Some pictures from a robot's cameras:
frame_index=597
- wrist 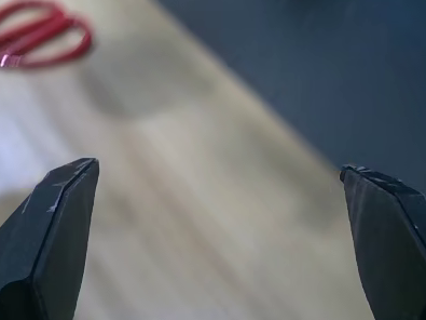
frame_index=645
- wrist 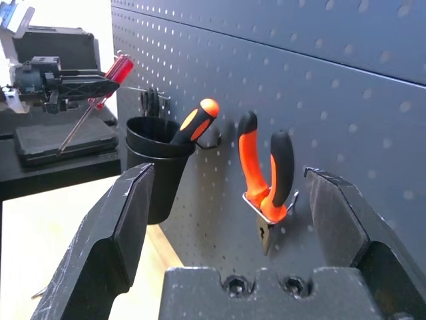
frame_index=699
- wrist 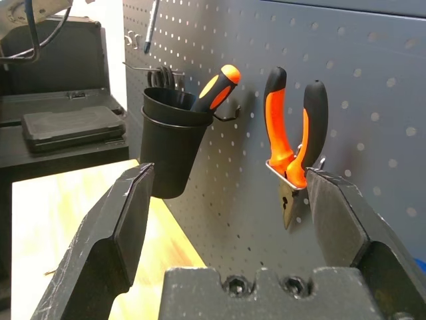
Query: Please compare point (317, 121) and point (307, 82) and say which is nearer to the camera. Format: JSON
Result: {"result": "point (317, 121)"}
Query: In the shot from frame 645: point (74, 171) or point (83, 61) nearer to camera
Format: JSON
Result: {"result": "point (74, 171)"}
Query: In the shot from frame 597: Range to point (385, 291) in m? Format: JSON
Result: {"result_m": 0.10}
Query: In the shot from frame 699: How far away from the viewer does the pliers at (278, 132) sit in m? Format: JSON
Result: {"result_m": 0.22}
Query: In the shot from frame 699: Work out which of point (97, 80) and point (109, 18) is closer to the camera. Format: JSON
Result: {"result": "point (109, 18)"}
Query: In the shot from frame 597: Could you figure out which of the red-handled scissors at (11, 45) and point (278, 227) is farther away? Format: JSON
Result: {"result": "red-handled scissors at (11, 45)"}
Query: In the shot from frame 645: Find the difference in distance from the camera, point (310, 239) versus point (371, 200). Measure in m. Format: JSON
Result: {"result_m": 0.05}
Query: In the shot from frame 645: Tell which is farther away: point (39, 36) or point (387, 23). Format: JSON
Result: {"result": "point (39, 36)"}
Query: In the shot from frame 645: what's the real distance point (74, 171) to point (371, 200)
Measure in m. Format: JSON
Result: {"result_m": 0.96}
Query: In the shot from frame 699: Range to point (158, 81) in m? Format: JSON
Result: {"result_m": 0.41}
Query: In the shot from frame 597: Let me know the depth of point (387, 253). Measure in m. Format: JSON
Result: {"result_m": 0.10}
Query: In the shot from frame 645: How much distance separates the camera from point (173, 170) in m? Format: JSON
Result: {"result_m": 0.30}
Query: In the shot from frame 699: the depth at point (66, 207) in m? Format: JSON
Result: {"result_m": 0.56}
